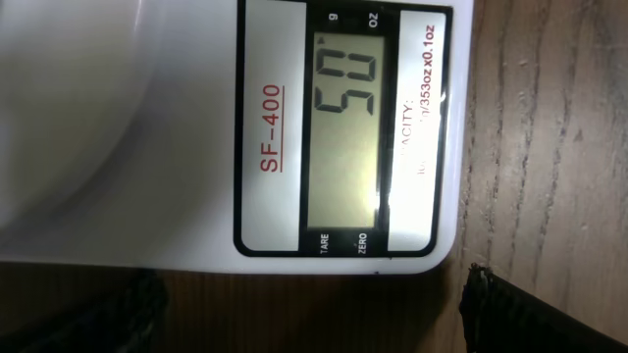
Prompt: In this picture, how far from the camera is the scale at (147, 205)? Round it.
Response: 3 in.

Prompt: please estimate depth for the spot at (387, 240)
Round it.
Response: 4 in.

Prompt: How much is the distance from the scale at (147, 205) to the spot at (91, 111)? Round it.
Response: 1 in.

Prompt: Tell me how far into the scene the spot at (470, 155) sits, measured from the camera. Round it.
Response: 4 in.

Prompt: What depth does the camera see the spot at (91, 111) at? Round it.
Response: 3 in.

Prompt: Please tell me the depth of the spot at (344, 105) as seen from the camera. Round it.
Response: 3 in.

